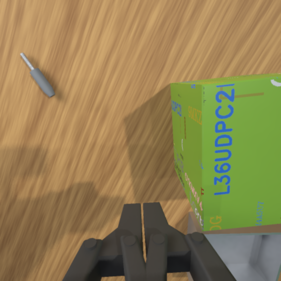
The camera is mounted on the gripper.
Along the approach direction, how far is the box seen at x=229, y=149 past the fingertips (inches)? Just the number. 0.7
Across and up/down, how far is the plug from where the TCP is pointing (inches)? left by 3.7 and up by 2.7
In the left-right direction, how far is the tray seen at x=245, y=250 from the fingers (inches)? right by 5.8
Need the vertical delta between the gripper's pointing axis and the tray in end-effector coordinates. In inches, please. down by 6.3
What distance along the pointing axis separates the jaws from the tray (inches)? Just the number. 4.3
